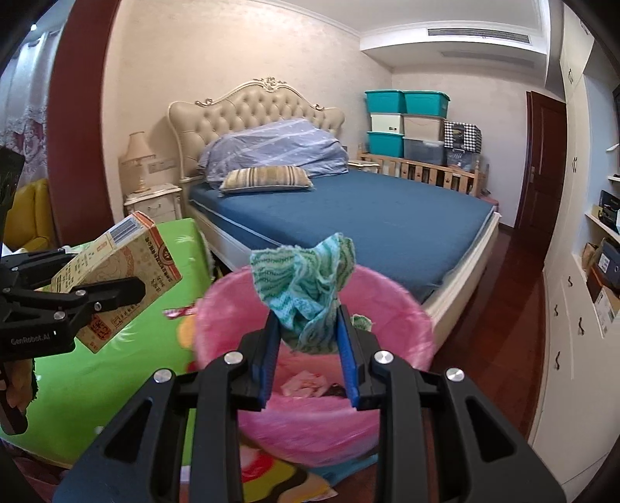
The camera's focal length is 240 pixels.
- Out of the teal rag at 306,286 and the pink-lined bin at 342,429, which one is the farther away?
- the pink-lined bin
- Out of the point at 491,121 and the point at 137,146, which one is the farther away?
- the point at 491,121
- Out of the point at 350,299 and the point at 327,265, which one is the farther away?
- the point at 350,299
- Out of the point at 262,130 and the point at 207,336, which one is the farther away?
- the point at 262,130
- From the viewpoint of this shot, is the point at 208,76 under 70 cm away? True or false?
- false
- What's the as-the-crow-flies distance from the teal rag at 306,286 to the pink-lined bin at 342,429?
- 11.3 cm
